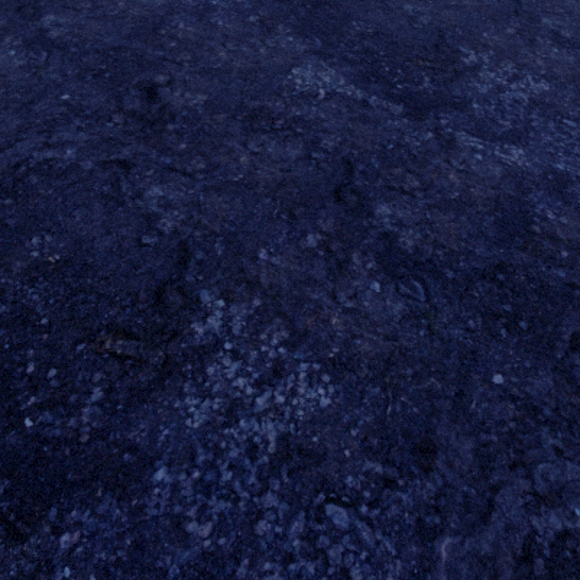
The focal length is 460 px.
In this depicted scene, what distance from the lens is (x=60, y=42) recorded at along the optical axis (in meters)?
3.56

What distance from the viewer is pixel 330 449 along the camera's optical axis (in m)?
2.13

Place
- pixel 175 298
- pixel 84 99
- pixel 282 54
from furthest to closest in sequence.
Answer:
pixel 282 54, pixel 84 99, pixel 175 298

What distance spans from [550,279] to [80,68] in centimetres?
360

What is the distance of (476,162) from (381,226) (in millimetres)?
981

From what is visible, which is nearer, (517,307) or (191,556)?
(191,556)

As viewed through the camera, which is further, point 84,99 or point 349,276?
point 84,99

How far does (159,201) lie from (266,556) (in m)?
1.90

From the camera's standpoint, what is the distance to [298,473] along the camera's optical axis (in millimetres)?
2070

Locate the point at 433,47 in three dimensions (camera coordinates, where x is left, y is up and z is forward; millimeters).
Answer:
(-1301, 2208, 3915)

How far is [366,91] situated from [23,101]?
253 centimetres

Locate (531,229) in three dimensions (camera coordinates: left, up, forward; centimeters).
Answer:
(-153, 40, 286)

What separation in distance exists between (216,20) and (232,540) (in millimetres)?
3924

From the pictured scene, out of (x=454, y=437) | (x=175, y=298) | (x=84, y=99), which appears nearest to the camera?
(x=454, y=437)

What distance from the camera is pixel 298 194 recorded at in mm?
2882

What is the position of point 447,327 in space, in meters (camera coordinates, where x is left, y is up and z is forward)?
(-0.83, -0.18, 2.47)

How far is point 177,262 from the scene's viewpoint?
256cm

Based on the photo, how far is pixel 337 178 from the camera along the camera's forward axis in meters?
2.98

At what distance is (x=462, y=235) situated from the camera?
9.19ft

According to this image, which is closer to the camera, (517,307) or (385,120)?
(517,307)

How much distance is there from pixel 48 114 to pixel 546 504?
3623 millimetres

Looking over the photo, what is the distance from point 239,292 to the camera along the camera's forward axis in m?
2.49

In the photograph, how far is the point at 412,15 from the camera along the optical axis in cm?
420
